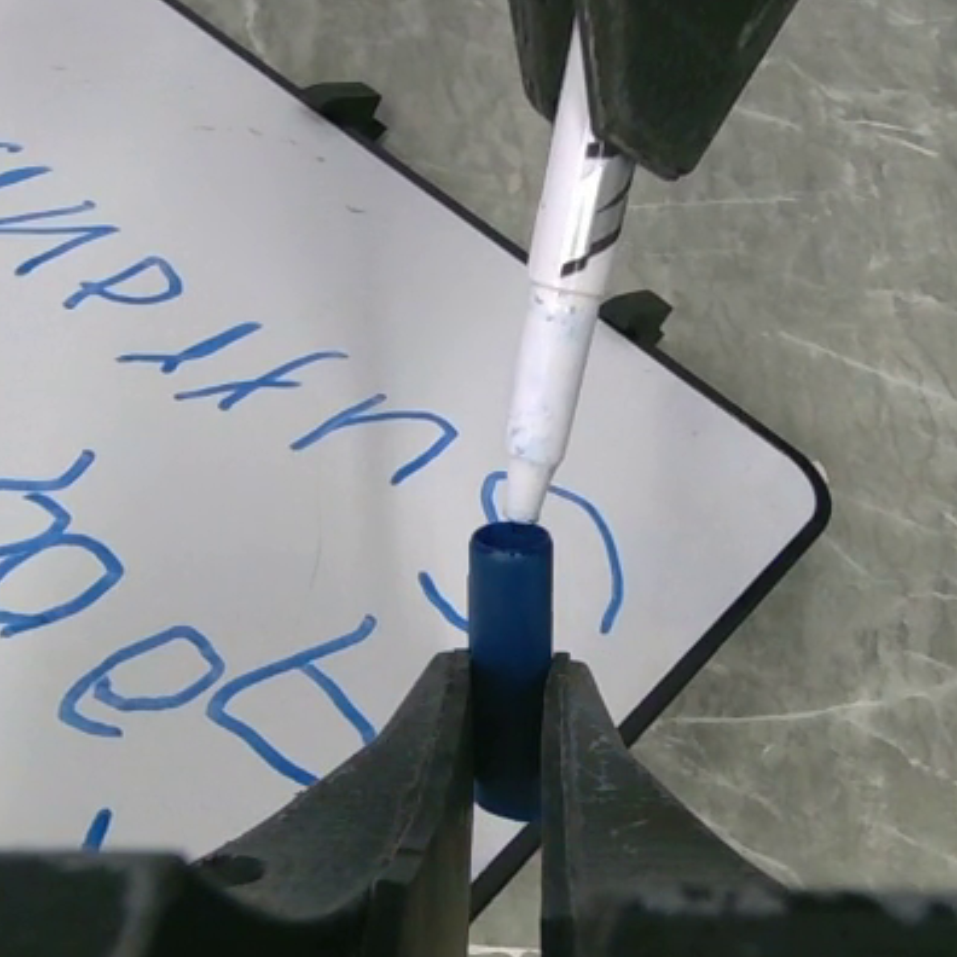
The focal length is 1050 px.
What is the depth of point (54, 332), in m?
0.293
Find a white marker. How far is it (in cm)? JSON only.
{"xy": [583, 201], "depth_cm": 11.5}
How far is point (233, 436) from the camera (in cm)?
28.9
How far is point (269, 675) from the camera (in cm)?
24.5
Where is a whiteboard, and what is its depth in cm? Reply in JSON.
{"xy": [27, 349], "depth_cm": 28.6}
